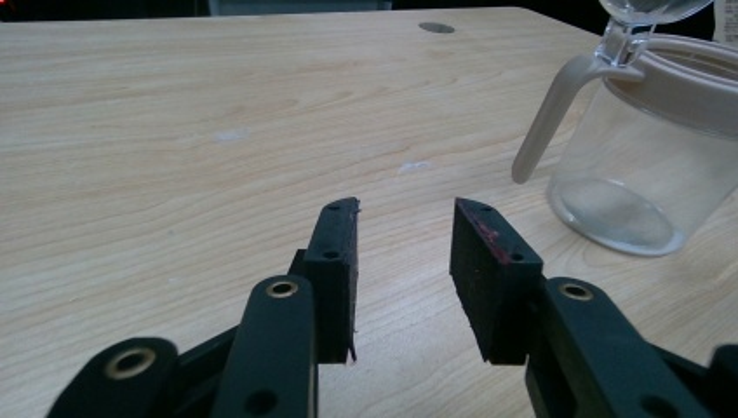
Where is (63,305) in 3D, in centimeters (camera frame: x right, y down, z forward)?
(-12.3, 3.9, 15.1)

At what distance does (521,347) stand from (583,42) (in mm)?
591

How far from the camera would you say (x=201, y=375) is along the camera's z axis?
0.062m

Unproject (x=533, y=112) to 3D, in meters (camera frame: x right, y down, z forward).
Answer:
(0.145, -0.086, 0.334)

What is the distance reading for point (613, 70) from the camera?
0.540 ft

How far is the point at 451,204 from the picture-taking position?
22.4cm

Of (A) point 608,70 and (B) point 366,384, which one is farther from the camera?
(A) point 608,70

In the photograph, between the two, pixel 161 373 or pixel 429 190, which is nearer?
pixel 161 373

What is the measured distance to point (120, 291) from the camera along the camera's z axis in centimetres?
15.9

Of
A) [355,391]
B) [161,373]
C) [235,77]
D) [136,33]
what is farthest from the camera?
[136,33]

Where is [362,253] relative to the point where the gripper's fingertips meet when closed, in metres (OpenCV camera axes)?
(-0.013, 0.014, 0.075)

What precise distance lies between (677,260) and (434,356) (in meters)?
0.158

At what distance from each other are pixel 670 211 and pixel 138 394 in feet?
0.745

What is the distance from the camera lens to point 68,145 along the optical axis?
230 mm

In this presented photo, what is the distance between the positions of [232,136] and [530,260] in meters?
0.229

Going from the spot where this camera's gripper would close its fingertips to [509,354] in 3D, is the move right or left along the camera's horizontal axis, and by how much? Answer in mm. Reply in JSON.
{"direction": "right", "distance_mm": 19}

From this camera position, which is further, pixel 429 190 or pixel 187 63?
pixel 187 63

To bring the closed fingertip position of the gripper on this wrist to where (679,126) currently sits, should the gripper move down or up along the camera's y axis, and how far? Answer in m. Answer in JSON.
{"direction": "up", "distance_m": 0.043}

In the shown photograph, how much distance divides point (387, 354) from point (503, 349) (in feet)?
0.262

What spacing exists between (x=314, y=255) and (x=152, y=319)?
0.370ft

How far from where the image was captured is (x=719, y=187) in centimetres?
17.6

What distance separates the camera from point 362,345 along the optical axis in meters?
0.152

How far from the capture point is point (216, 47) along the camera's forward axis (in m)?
0.372

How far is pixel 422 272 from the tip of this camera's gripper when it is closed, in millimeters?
75

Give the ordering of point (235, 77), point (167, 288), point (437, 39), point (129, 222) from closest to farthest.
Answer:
point (167, 288), point (129, 222), point (235, 77), point (437, 39)

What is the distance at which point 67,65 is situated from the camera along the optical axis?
310 millimetres

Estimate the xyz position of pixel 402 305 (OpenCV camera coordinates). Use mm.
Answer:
(15, 43, 168)
